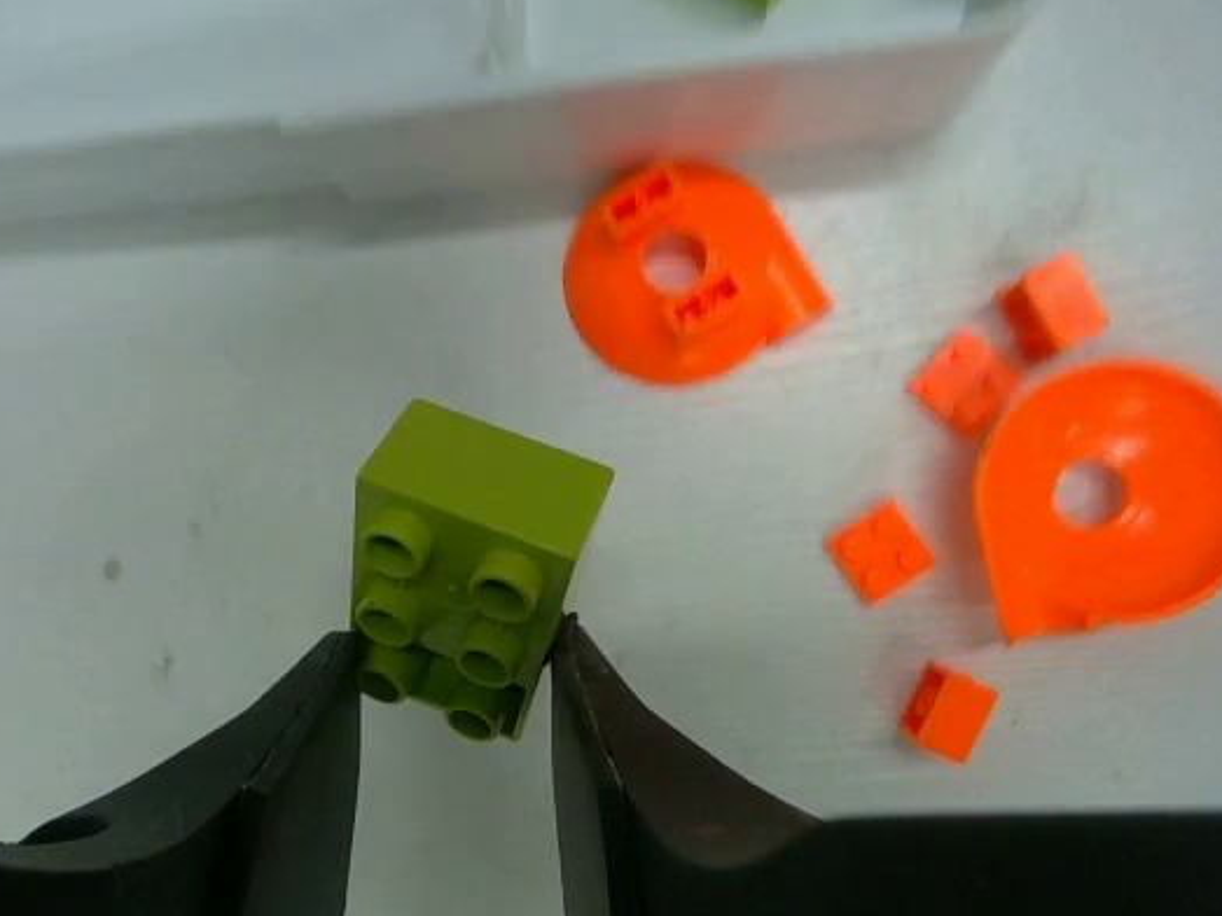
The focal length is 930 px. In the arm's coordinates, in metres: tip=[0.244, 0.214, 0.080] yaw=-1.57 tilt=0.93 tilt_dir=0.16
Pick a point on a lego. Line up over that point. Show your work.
Lego: at (477, 512)
Spot straight below the gripper: (458, 649)
Offset right in the image: about 0.011 m
Offset up in the image: about 0.020 m
Image right, in the arm's axes = (cos(yaw), sin(yaw)) = (cos(-1.57), sin(-1.57)) = (0.001, -1.000)
Image up, in the arm's axes = (-sin(yaw), cos(yaw)) = (1.000, 0.001)
Move = offset right * image right + offset up * image up = 0.011 * (0.001, -1.000) + 0.020 * (1.000, 0.001) = (0.020, -0.011) m
New position = tip + move = (0.244, 0.214) + (0.020, -0.011) = (0.264, 0.203) m
Distance to move = sqrt(0.020^2 + (-0.011)^2) = 0.023 m
Lined up to begin with (within 0.02 m)? 0.023 >= 0.02, so no
